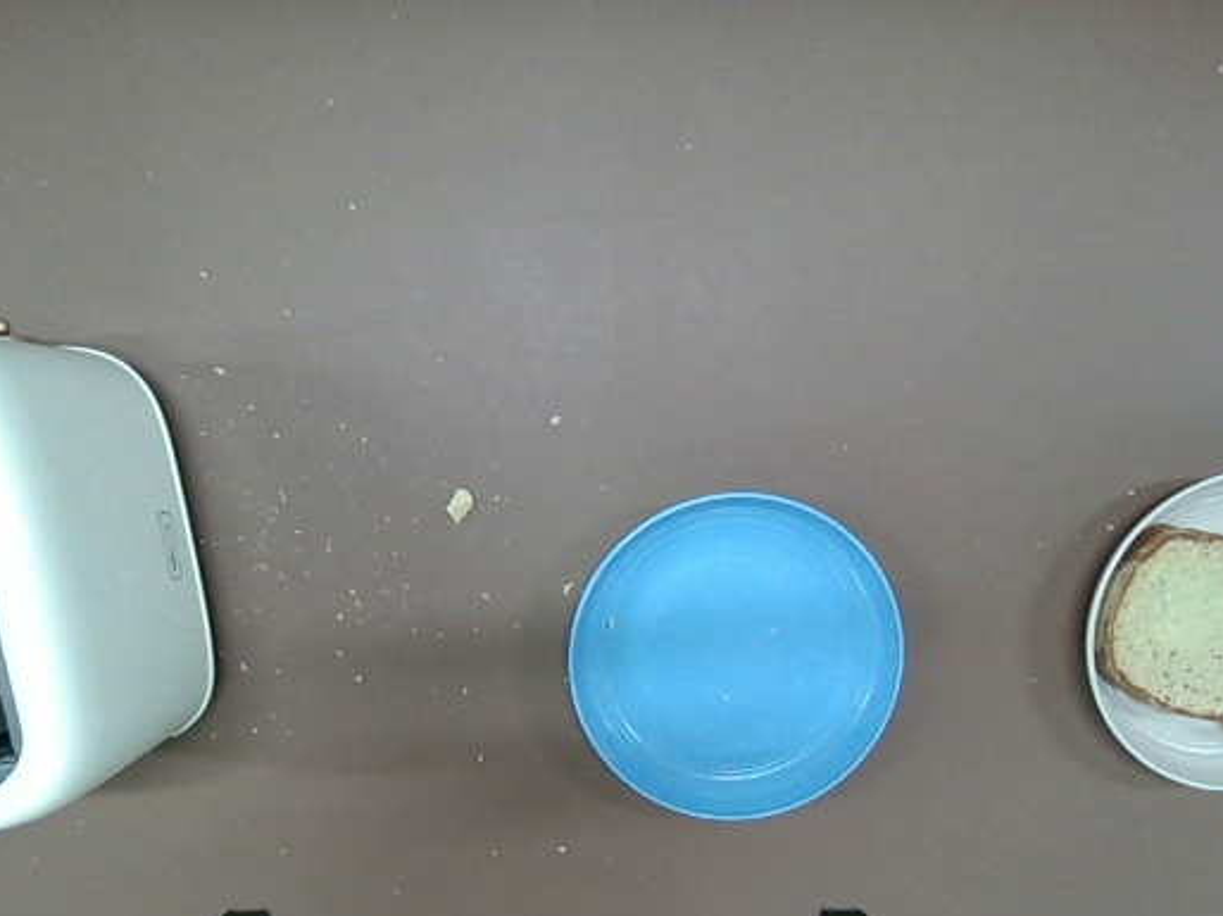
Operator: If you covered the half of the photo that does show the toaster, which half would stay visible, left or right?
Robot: right
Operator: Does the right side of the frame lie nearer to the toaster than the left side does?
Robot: no
